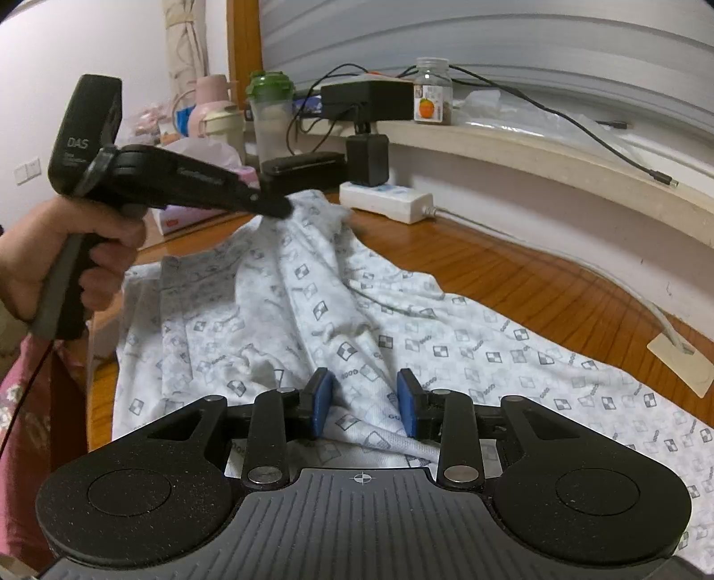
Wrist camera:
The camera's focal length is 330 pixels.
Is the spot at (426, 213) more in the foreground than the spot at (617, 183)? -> no
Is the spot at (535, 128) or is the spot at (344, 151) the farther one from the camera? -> the spot at (344, 151)
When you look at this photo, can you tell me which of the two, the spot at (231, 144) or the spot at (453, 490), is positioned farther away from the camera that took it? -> the spot at (231, 144)
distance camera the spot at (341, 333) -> 0.180 metres
